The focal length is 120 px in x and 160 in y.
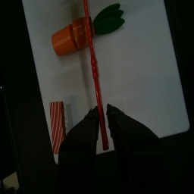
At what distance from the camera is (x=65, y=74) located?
0.244 metres

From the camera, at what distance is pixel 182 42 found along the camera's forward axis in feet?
0.672

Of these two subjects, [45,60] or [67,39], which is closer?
[67,39]

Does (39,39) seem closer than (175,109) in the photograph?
No

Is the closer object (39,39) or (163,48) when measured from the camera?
(163,48)

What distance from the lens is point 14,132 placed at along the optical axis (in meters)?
0.269

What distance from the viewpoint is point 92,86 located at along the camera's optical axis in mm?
233

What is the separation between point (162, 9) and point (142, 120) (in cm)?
15.3

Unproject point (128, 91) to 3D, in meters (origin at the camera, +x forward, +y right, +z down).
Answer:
(0.221, 0.057, -0.007)

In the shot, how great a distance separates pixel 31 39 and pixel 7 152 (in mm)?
203

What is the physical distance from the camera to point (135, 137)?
0.252 ft

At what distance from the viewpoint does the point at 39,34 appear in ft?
0.832

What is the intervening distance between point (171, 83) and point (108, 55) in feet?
0.388

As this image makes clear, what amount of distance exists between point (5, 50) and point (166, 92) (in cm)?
34.7

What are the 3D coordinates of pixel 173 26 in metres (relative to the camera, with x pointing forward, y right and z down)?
(0.207, 0.134, -0.093)

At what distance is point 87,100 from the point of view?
236mm

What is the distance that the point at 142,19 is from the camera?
216 millimetres
